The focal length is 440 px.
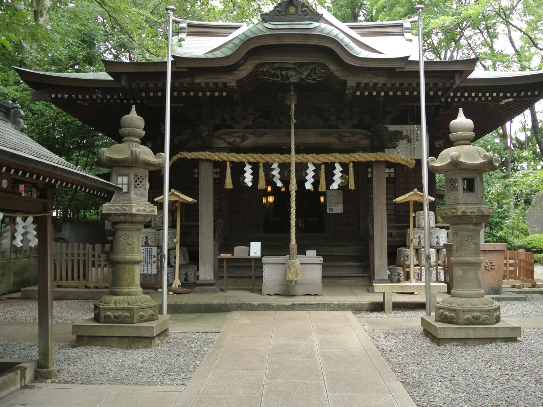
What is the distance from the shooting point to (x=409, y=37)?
12.9m

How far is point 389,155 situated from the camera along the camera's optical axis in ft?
29.0

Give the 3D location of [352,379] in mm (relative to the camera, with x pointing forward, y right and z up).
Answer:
(4335, 817, -1760)

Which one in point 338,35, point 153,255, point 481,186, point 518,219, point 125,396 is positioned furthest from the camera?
point 518,219

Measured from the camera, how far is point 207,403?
3.83 m

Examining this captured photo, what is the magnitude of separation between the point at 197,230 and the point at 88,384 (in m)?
6.03

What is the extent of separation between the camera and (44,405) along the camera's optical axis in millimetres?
3838

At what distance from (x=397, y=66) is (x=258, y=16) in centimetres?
452

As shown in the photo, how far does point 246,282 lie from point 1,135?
20.2 ft

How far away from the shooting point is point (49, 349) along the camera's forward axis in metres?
4.62

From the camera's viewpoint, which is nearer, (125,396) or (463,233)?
(125,396)

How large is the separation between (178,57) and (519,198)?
11.0m

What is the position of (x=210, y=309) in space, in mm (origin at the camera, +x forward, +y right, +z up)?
(7913, -1099, -1903)

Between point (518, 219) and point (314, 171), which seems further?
point (518, 219)

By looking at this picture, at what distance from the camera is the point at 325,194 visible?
11.8 meters

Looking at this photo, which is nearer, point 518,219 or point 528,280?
point 528,280

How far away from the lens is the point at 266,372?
4608 mm

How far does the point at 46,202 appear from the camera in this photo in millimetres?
4786

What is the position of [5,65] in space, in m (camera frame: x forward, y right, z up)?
(12.84, -7.60, 3.95)

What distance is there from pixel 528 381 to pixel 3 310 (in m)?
8.74

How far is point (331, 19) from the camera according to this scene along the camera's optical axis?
12061mm

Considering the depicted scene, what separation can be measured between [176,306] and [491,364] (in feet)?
17.2

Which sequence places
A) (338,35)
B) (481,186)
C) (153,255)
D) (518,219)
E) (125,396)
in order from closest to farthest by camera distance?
(125,396)
(481,186)
(338,35)
(153,255)
(518,219)
